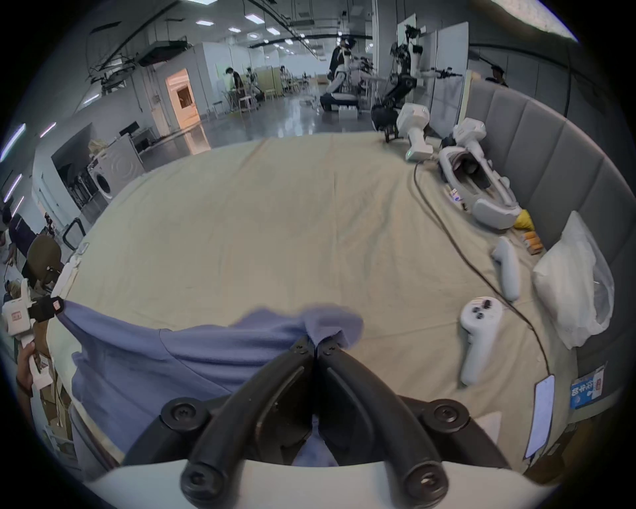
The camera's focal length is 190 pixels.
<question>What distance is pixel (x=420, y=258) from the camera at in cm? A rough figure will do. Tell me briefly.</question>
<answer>Looks like 29 cm.</answer>
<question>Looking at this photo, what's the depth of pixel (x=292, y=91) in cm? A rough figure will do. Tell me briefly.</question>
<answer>About 446 cm from the camera.</answer>
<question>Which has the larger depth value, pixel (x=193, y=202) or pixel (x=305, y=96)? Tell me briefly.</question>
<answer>That's pixel (x=305, y=96).</answer>
